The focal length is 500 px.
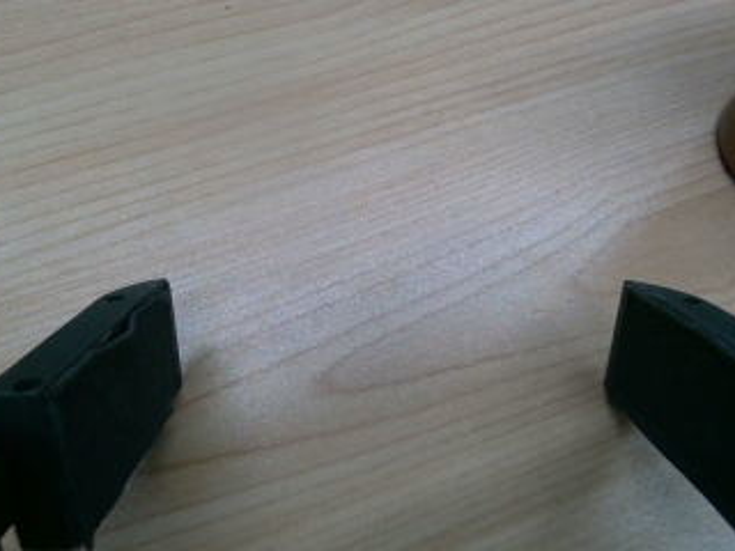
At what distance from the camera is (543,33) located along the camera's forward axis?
0.15 metres

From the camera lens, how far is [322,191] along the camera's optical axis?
0.12 metres

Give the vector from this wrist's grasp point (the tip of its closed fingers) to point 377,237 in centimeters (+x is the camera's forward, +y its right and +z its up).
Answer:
(0.4, -0.3, 1.5)

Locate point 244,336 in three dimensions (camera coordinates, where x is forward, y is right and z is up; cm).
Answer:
(10.4, -2.6, -1.3)

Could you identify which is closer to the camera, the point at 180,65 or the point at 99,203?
the point at 99,203

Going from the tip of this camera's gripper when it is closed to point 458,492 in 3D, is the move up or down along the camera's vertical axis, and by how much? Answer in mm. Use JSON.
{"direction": "down", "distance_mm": 34}

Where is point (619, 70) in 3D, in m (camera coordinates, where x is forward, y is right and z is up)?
(0.148, 0.073, 0.060)

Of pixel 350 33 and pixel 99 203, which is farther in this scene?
pixel 350 33

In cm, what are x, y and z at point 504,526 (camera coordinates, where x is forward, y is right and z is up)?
(9.0, 2.4, -4.5)

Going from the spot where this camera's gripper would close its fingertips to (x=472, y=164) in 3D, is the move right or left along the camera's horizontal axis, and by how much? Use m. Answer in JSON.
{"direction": "right", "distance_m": 0.022}

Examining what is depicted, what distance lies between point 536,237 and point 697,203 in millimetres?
43

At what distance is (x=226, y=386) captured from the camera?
9.9 cm

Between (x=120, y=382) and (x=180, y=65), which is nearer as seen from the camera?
(x=120, y=382)

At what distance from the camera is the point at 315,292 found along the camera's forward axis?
0.359 ft

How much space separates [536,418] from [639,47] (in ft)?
0.40

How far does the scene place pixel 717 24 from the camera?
0.525 ft

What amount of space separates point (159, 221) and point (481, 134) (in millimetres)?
85

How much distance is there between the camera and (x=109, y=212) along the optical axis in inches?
4.57

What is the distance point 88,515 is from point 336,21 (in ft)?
0.47

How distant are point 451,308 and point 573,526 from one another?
0.05m

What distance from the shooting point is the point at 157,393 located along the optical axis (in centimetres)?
7.9

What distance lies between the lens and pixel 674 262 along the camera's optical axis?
0.387 ft

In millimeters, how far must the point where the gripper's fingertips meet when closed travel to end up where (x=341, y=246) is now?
17

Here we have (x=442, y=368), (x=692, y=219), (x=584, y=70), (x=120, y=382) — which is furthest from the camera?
(x=584, y=70)

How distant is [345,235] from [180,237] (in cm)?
3.9

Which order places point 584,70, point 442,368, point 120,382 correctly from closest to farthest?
point 120,382, point 442,368, point 584,70

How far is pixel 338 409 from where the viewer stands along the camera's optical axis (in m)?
0.10
